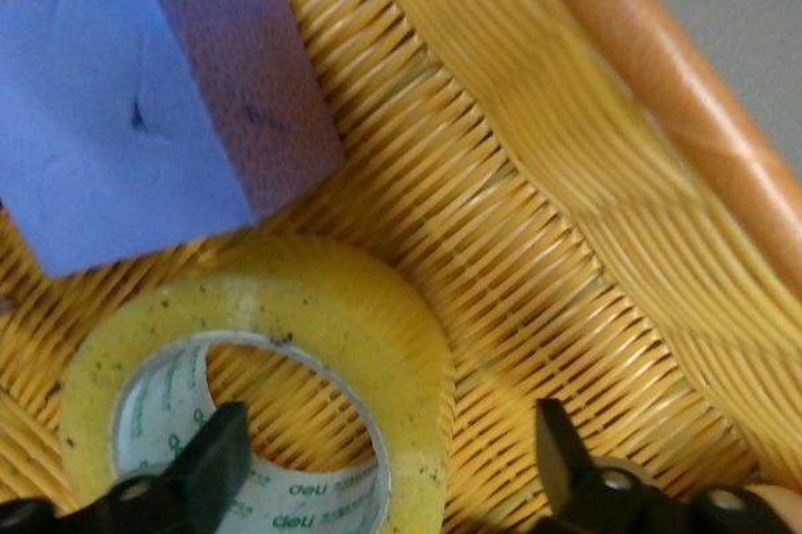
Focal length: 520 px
Which object is farther from the gripper's fingertips in 3D space, the orange-yellow basket @ x=670, y=76 or the tape @ x=271, y=341?
The orange-yellow basket
which direction does the tape @ x=271, y=341 need to be dragged to reach the purple block @ x=146, y=114, right or left?
Left
For the purple block @ x=146, y=114 to reach the tape @ x=271, y=341, which vertical direction in the image does it need to move?
Down
